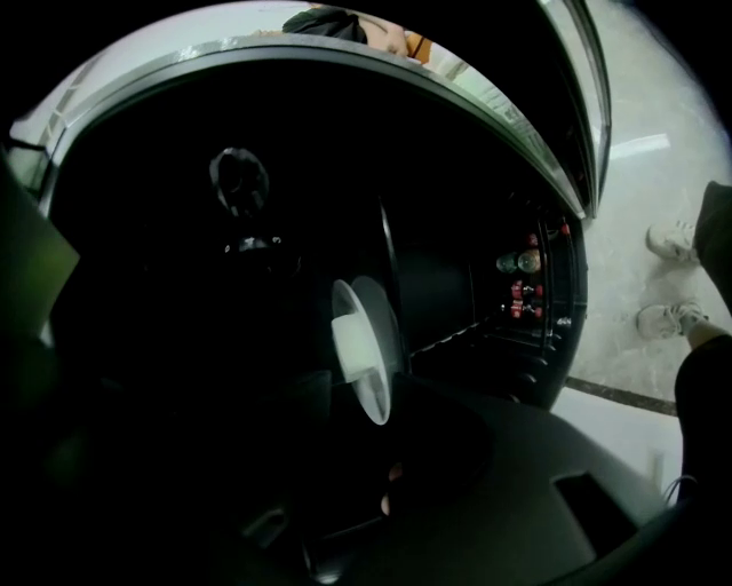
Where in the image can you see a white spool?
(363,343)

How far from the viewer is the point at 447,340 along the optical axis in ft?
1.498

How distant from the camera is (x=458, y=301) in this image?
1.538ft

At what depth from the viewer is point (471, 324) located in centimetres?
49.7

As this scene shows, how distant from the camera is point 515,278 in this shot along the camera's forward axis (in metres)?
0.452

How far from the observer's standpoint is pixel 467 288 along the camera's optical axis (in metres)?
0.479

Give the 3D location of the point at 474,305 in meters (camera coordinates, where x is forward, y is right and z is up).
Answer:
(0.494, 0.340, -0.046)

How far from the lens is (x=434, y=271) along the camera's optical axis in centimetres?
43.3

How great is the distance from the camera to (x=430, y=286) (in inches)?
17.01

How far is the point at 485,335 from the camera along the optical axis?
0.432 meters
